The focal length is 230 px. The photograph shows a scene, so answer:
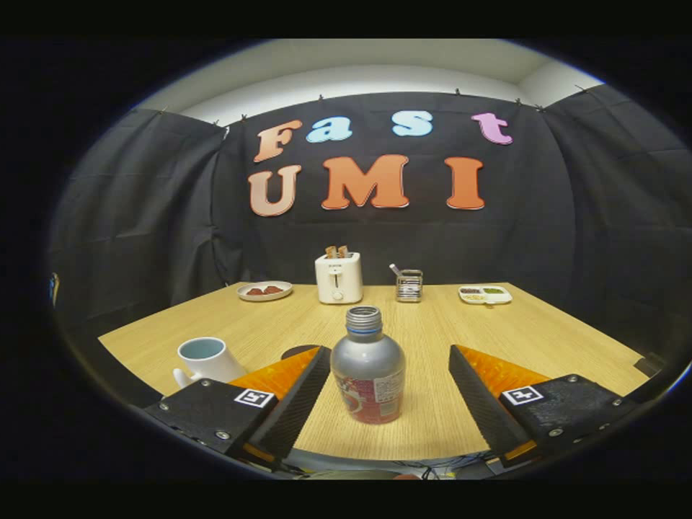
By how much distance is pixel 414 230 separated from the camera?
0.84m

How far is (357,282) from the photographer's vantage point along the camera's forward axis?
0.67 metres

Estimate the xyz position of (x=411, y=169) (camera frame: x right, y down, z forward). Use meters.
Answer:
(0.243, -0.402, 0.810)

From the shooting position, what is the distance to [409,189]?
0.82 metres

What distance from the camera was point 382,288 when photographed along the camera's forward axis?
32.27 inches

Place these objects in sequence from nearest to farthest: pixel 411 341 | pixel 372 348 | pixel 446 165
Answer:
1. pixel 372 348
2. pixel 411 341
3. pixel 446 165

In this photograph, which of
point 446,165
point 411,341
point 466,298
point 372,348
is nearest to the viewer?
point 372,348

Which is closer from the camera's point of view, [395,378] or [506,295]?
[395,378]

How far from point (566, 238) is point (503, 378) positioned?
3.346 feet

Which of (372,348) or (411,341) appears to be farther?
(411,341)

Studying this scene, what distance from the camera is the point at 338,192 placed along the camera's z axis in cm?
90.2

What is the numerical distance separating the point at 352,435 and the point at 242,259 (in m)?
1.06

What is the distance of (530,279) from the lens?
717 millimetres

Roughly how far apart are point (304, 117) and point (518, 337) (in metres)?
1.23

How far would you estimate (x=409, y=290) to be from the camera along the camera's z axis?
2.116 feet

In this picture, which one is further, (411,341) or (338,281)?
(338,281)

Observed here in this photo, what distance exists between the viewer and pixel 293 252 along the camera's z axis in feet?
3.24

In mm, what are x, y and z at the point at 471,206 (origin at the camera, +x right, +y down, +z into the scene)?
(470, -237, 768)

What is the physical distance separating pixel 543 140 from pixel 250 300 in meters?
1.41

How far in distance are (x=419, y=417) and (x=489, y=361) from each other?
0.594 ft

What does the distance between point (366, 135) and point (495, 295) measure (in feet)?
2.76

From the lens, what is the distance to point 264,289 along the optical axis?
2.660 feet

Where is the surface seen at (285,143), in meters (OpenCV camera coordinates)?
(-0.310, -0.622, 0.937)
